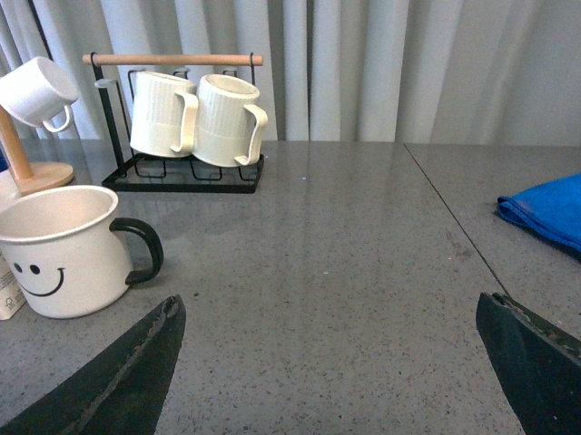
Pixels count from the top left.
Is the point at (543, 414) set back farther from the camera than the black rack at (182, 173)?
no
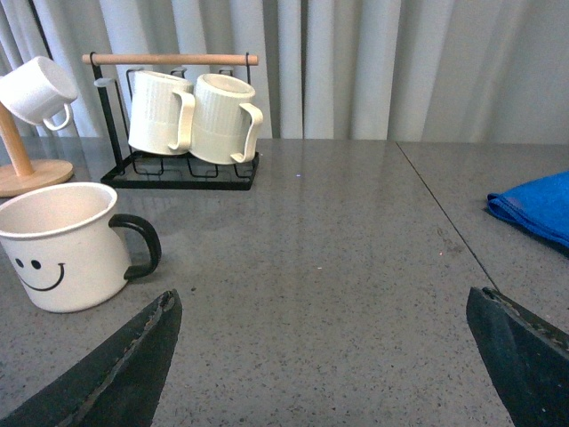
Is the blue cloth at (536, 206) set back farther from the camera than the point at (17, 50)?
no
